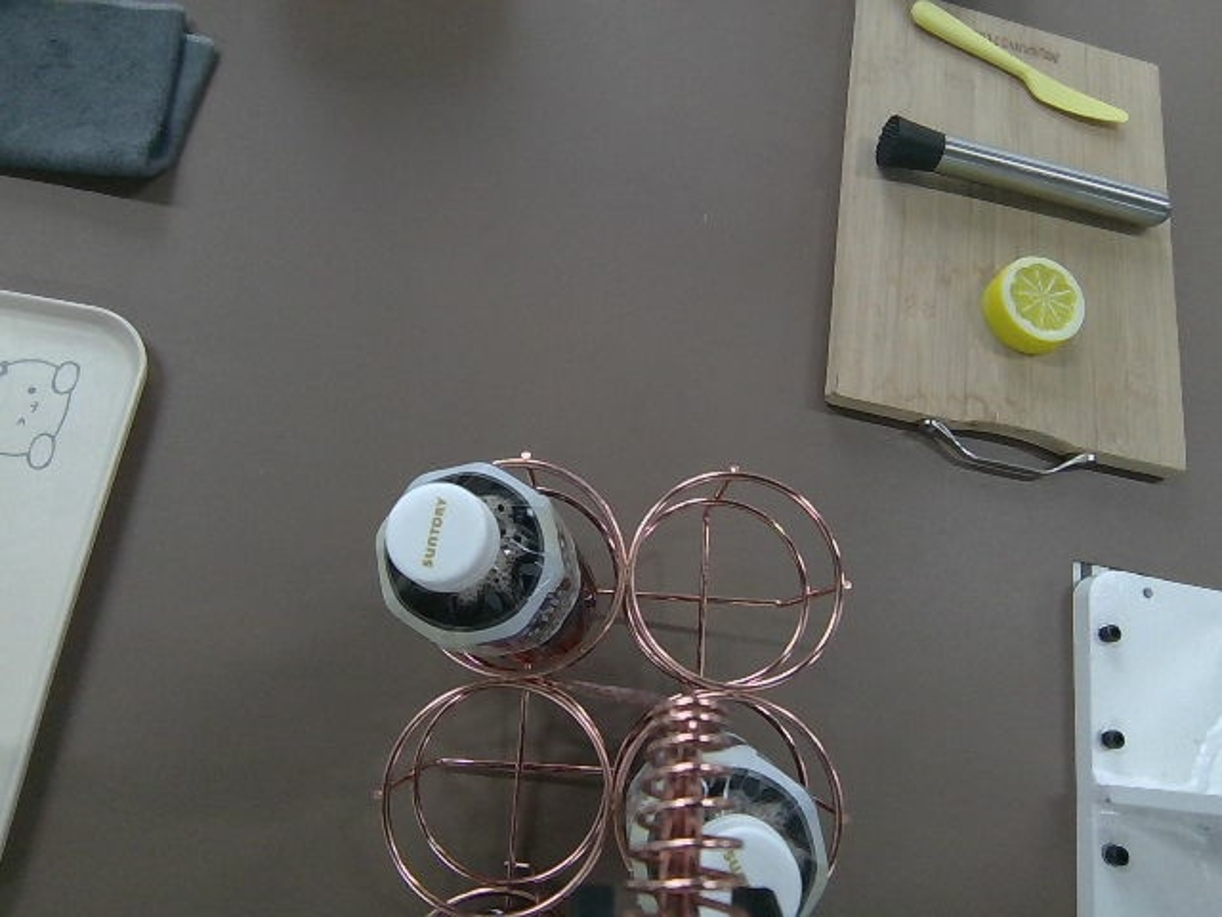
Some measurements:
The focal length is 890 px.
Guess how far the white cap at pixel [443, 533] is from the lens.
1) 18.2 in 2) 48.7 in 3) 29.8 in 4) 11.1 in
4
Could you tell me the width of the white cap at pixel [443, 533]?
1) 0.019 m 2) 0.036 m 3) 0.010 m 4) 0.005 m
2
